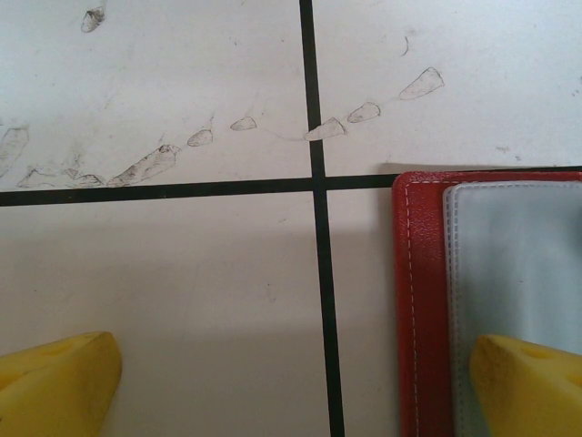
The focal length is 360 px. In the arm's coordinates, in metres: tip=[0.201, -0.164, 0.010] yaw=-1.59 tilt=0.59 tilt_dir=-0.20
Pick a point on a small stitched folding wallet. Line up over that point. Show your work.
Small stitched folding wallet: pixel (420, 300)
Spot straight below the gripper: (292, 346)
Offset right in the image ≈ 0.034 m
Offset up in the image ≈ 0.013 m
Image right, in the arm's axes = (cos(yaw), sin(yaw)) = (cos(-1.59), sin(-1.59)) = (-0.019, -1.000)
Image up, in the arm's axes = (-sin(yaw), cos(yaw)) = (1.000, -0.019)
Move = offset right × image right + offset up × image up = 0.034 × (-0.019, -1.000) + 0.013 × (1.000, -0.019) = (0.012, -0.034) m
Target = tip + move = (0.201, -0.164) + (0.012, -0.034) = (0.213, -0.198) m
Length of the move = √(0.012² + (-0.034)²) = 0.036 m
Lined up before moving (within 0.02 m)? 0.036 ≥ 0.02, so no
